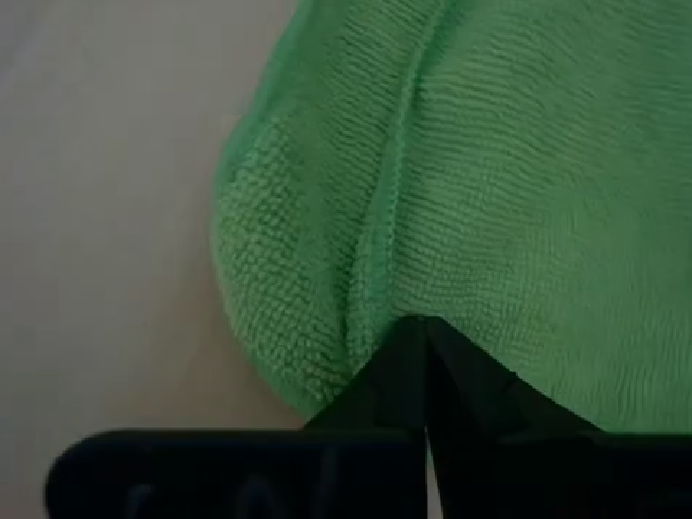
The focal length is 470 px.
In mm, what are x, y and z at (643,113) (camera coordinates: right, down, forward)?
(77, -38, 115)

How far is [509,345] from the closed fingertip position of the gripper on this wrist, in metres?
0.02

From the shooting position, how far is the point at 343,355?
104 millimetres

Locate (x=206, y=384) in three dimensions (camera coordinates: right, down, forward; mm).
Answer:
(-28, 26, 98)

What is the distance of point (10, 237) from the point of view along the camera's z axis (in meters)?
0.09

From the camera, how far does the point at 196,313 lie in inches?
3.84

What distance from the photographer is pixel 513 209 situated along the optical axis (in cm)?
11.1

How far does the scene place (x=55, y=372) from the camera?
0.293ft

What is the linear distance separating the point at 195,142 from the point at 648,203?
112mm

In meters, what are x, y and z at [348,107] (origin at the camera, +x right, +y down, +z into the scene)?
(0.001, -0.034, 0.106)

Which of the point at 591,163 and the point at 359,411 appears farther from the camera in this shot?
the point at 591,163

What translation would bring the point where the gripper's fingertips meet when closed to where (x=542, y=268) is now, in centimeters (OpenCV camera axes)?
(2.9, -1.8, 0.3)

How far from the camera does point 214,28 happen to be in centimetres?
10.0

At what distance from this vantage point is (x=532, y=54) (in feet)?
0.36

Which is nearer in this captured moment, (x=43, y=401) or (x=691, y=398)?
(x=43, y=401)

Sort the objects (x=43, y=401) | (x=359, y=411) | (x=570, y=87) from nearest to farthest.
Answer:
1. (x=359, y=411)
2. (x=43, y=401)
3. (x=570, y=87)

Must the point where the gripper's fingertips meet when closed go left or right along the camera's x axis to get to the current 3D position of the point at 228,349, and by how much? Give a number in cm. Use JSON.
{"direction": "left", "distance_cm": 4.4}

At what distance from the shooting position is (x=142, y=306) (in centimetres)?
9.5

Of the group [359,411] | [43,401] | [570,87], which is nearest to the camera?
[359,411]

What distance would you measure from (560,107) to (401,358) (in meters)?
0.08

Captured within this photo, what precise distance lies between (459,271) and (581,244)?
0.04 meters

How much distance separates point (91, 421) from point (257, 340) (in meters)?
0.03

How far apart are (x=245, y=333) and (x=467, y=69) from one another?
7.8 cm

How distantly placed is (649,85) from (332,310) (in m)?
0.10

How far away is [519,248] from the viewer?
111 mm
